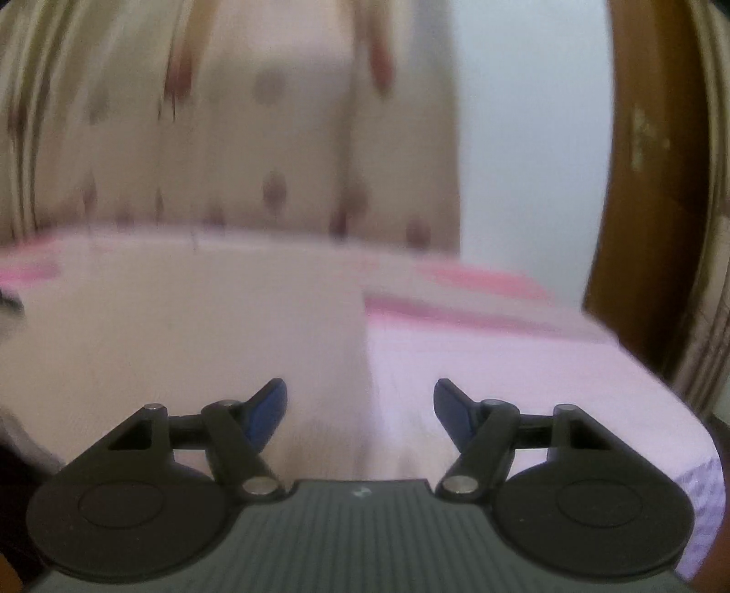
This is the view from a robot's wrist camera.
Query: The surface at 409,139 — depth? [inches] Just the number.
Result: 25.2
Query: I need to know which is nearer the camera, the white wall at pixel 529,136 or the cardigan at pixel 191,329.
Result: cardigan
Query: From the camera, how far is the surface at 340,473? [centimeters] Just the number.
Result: 16.5
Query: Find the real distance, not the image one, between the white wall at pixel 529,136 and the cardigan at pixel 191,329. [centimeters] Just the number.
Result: 77.9
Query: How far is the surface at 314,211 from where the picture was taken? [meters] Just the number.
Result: 0.699
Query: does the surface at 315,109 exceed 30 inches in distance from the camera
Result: no
